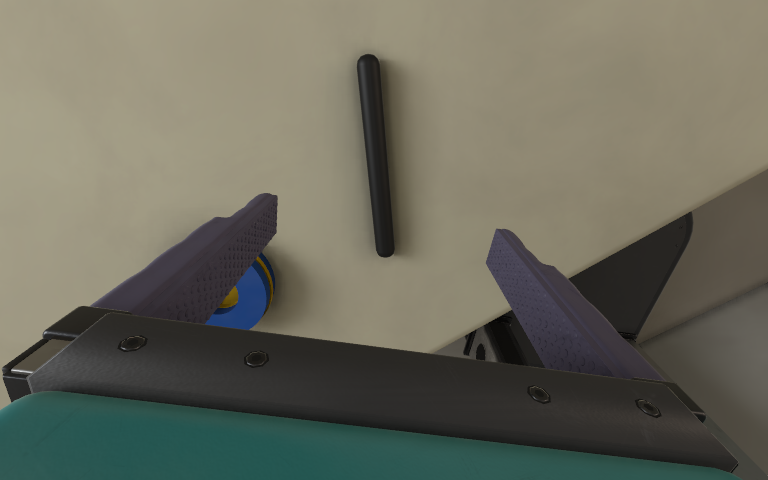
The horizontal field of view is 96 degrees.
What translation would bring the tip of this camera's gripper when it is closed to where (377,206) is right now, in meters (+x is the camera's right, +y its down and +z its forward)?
(-0.007, -0.023, 0.092)

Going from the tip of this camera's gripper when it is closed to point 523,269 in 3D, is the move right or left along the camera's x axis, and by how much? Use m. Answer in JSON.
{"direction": "right", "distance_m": 0.065}

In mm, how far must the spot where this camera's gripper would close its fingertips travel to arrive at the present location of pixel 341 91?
140

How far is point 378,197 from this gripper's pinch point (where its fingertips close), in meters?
0.09

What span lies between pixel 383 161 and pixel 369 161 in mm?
12

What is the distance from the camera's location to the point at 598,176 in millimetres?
306

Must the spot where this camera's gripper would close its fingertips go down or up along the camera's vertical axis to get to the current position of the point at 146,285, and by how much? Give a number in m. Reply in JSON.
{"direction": "down", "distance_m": 0.019}

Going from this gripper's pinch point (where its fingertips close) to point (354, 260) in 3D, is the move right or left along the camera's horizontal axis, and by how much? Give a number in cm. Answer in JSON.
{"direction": "left", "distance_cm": 3.0}

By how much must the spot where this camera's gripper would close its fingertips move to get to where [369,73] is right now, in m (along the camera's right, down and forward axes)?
(-0.012, -0.118, 0.051)

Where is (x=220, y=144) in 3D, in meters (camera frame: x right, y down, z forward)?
(-0.140, -0.082, 0.297)

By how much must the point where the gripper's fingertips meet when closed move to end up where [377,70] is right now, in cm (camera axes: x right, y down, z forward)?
(-0.6, -12.1, 5.2)

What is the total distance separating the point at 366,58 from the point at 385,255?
16.1cm

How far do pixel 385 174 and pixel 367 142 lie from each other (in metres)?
0.03

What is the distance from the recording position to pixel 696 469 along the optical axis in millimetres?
62

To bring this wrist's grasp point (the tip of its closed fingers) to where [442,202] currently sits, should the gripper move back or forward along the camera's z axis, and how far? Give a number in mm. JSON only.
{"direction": "forward", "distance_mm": 108}

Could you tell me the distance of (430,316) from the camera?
1.199ft

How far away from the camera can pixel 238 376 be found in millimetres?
65

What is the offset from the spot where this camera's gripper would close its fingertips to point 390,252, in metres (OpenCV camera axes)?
(0.005, 0.017, 0.110)

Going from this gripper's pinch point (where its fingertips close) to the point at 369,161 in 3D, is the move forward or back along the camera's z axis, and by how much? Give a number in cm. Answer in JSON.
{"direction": "forward", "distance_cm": 7.8}

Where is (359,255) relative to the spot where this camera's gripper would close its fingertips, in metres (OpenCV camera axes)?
(-0.025, 0.021, 0.130)
